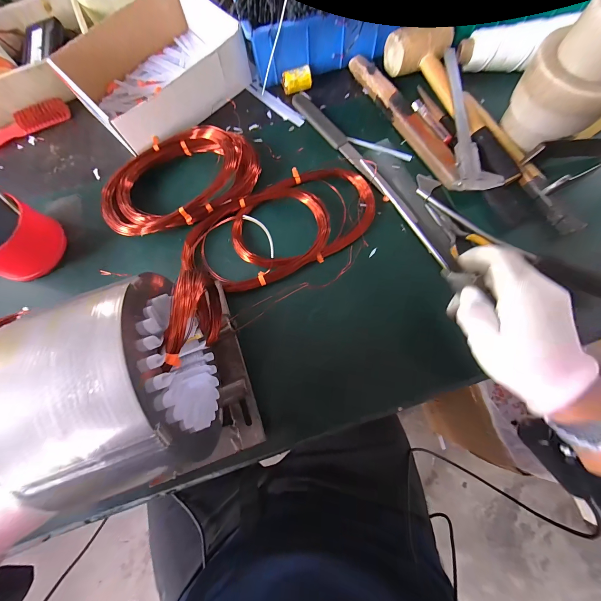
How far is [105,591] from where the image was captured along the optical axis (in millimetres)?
932

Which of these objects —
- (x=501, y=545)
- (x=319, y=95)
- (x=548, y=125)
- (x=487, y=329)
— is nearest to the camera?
(x=487, y=329)

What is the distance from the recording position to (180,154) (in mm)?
424

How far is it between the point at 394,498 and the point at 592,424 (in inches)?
11.10

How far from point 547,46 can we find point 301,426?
56.5 centimetres

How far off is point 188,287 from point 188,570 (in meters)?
0.429

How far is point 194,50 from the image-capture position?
471mm

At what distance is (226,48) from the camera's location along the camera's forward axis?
1.303ft

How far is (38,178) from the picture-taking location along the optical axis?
44.7 cm

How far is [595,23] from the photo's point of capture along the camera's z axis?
0.279 metres

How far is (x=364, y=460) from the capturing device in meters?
0.444

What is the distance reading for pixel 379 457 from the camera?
0.446m

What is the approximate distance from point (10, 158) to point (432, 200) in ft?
2.278

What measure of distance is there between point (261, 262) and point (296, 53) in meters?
0.340

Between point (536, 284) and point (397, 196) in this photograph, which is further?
point (397, 196)

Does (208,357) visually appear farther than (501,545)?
No

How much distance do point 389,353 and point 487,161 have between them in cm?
29.8

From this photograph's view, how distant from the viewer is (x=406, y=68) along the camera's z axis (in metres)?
0.422

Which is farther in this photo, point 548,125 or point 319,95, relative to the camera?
point 319,95

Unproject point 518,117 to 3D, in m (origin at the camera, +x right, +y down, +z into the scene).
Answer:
(0.292, -0.246, 0.359)

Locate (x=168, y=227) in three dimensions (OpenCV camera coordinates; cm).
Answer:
(-20.1, -11.1, 40.7)

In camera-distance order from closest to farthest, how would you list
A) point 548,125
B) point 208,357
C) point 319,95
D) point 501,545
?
point 208,357 → point 548,125 → point 319,95 → point 501,545

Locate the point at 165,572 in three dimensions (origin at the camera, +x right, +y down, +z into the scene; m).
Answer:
(-0.200, 0.403, 0.397)
